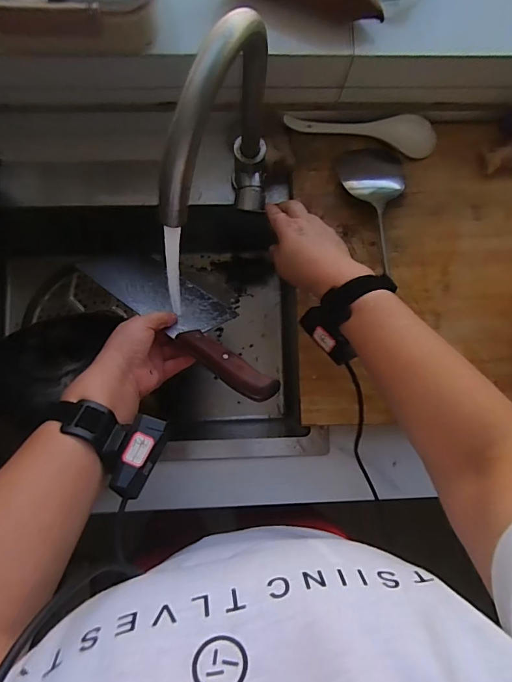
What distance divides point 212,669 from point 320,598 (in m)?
0.056

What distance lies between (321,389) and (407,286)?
18.8 centimetres

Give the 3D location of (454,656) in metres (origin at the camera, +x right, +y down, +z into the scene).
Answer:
(0.081, 0.128, 0.172)

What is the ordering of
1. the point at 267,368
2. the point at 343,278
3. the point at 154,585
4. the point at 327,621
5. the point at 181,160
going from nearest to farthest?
the point at 327,621 → the point at 154,585 → the point at 181,160 → the point at 343,278 → the point at 267,368

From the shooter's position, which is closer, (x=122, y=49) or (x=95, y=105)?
(x=122, y=49)

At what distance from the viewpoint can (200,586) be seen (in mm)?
217

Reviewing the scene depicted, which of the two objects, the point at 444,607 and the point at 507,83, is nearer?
the point at 444,607

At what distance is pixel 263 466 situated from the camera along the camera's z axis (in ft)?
1.949

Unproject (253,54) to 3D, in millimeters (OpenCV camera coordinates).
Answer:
(-2, -257, 374)

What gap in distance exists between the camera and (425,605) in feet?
0.639

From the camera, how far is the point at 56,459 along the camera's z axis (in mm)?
332

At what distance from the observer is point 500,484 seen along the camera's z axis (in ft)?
0.902

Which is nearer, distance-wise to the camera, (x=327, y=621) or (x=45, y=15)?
(x=327, y=621)

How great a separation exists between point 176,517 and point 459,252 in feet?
1.786

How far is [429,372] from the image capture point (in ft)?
1.132

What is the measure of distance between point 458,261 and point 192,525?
53.2 cm

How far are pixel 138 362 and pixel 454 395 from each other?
29.3 centimetres

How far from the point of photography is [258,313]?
786mm

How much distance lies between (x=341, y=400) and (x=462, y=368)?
0.759 feet

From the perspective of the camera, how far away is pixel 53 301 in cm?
75.4

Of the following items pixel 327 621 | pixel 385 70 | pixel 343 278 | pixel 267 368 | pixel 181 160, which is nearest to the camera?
pixel 327 621

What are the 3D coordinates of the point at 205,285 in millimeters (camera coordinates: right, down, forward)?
(-78, -87, 647)

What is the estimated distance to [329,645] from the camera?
0.587 ft
